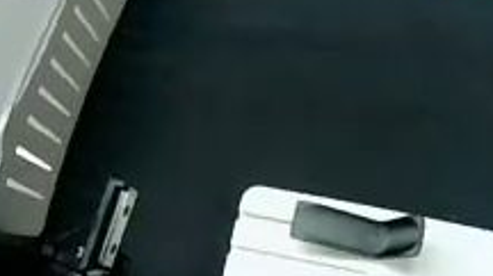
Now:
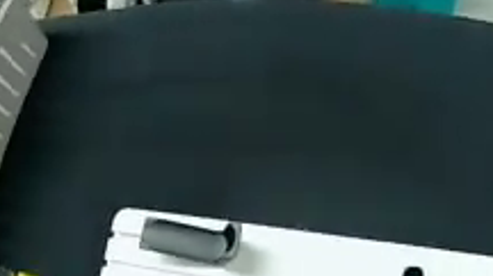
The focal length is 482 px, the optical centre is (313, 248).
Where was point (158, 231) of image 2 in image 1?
[313, 218]
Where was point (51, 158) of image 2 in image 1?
[149, 119]
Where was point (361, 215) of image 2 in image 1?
out of view
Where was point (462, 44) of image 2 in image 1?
out of view
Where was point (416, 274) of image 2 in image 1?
out of view
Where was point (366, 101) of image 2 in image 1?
out of view
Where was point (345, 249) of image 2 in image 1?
out of view
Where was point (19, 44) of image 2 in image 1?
out of view
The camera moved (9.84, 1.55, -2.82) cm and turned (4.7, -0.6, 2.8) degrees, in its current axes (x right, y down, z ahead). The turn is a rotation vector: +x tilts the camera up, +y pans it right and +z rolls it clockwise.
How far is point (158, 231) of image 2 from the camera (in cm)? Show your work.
Match in image 1: (313, 218)
Lens distortion: too large to triangulate
Depth by eye ~ 27.6 cm
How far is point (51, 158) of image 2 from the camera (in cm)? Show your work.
Match in image 1: (149, 119)
Lens distortion: too large to triangulate
Depth by eye ~ 34.1 cm
